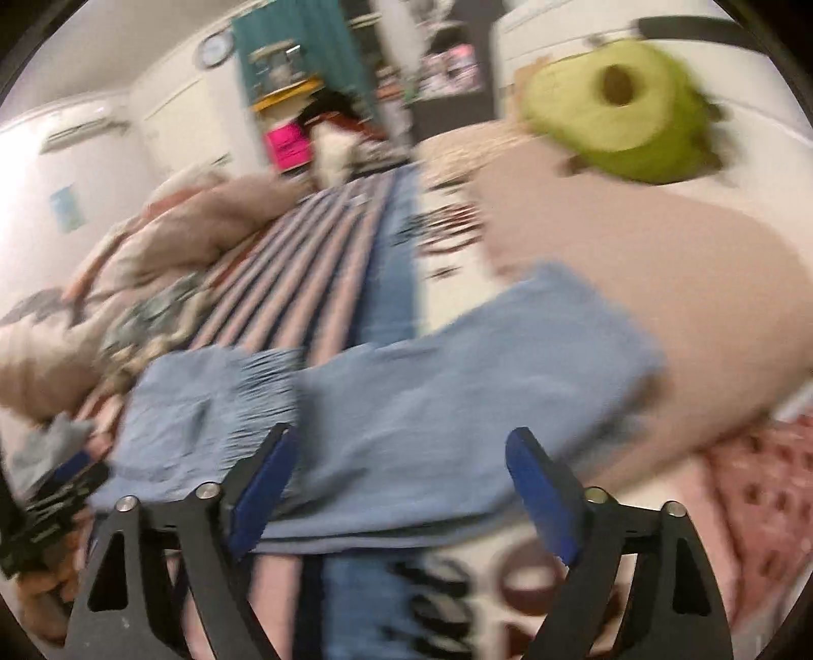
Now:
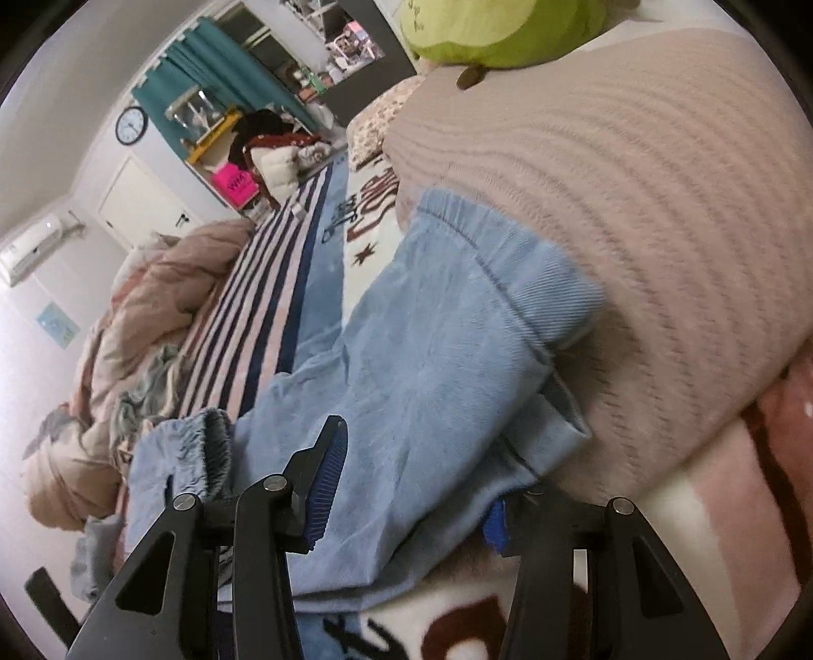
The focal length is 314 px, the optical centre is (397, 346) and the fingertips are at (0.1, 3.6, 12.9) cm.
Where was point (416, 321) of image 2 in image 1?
[526, 345]
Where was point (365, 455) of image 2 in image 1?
[460, 426]
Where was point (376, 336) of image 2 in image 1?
[482, 344]
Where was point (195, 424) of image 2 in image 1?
[277, 361]
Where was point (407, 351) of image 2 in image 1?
[512, 363]
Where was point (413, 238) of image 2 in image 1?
[539, 288]
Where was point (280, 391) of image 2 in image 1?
[374, 357]
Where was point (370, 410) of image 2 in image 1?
[468, 395]
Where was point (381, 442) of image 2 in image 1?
[476, 420]
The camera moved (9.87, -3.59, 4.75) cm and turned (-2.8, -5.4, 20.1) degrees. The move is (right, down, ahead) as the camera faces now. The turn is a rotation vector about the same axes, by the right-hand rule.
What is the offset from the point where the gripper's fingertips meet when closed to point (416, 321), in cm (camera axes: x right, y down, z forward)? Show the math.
Same point in image 1: (526, 345)
Lens distortion: too large to triangulate
Depth ≈ 16.3 cm
Right of the camera = (x - centre x) · depth / focal length = (416 - 397) · 16.3 / 314 = 1.0 cm
Down from the camera = (y - centre y) · depth / focal length = (321 - 346) · 16.3 / 314 = -1.3 cm
From the fingertips = (right, down, depth) - fingertips = (1.0, -1.3, 16.3) - (0.1, 3.6, 12.9) = (0.9, -4.9, 3.4) cm
If I closed now, would that point be between the fingertips? no
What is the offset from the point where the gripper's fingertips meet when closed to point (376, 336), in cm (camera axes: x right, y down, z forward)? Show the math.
Same point in image 1: (482, 344)
Lens distortion: small
Without the rotation = (482, 344) rotated by (2.8, 5.4, -20.1) degrees = (506, 293)
Parallax in x = 506 - 376 = 130 px
Pixels from centre = 506 - 397 = 109 px
Depth = (focal length · move right - pixels from centre · move ahead) / parallax = (314 · 9.87 - 109 · 4.75) / 130 = (3099.18 - 517.75) / 130 = 2581.43 / 130 = 19.9 cm
Right of the camera = (x - centre x) · depth / focal length = (376 - 397) · 19.9 / 314 = -1.3 cm
Down from the camera = (y - centre y) · depth / focal length = (336 - 346) · 19.9 / 314 = -0.6 cm
From the fingertips = (right, down, depth) - fingertips = (-1.3, -0.6, 19.9) - (0.1, 3.6, 12.9) = (-1.4, -4.2, 7.0) cm
If I closed now, would that point be between the fingertips? no
